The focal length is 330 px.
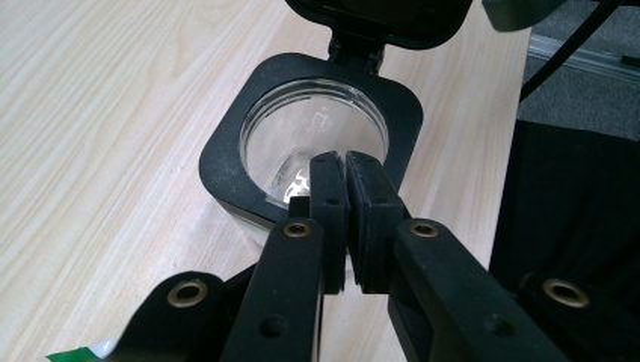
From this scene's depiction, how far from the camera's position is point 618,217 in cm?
26.4

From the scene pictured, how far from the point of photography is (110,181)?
0.211m

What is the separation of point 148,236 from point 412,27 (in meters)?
0.180

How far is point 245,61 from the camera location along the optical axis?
0.823 feet

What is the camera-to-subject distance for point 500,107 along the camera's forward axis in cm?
22.6

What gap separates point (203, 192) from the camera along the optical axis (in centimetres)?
20.6

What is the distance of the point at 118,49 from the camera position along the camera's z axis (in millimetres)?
261

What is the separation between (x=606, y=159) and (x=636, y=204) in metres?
0.051

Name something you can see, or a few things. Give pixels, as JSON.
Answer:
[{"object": "clear jar", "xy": [317, 139]}]

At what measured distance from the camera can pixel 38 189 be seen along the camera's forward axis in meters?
0.210

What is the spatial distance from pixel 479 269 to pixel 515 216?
10.16 inches

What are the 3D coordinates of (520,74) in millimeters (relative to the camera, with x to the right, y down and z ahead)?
(148, -78, 238)

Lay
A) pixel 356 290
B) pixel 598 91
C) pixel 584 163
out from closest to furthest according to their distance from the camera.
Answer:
pixel 356 290, pixel 584 163, pixel 598 91

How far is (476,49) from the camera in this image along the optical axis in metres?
0.250

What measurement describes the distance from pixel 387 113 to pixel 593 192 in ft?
0.889

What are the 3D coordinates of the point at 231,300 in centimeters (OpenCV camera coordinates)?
(-1.7, 2.3, 6.2)

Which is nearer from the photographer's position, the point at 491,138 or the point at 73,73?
the point at 491,138

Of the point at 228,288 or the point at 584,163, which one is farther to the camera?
the point at 584,163
